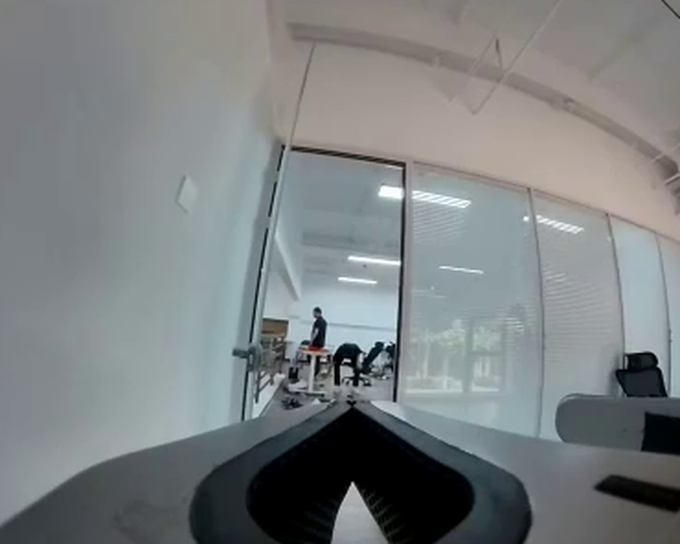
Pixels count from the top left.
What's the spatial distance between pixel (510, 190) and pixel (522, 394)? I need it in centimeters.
156.1 centimeters

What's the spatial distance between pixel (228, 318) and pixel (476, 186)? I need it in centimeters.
193.8 centimeters

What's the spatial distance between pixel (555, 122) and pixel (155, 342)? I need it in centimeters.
357.9 centimeters

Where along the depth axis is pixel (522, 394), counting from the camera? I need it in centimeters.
168.0 centimeters

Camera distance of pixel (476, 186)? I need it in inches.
76.8 inches

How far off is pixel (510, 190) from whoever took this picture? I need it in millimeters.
1980 millimeters

